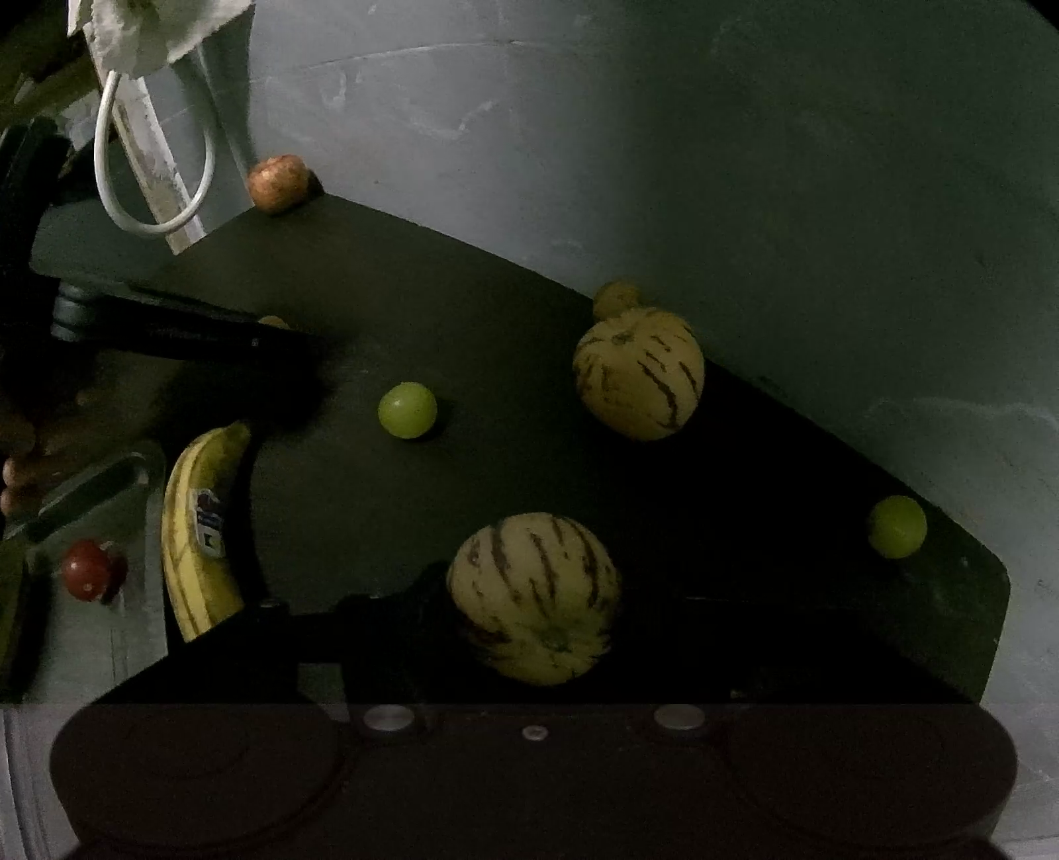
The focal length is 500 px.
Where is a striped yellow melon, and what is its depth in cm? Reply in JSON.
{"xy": [637, 362], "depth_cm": 17.2}
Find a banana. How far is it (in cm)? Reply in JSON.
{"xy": [204, 593], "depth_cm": 14.5}
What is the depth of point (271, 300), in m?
0.30
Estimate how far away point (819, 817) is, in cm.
3.3
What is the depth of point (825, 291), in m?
0.17
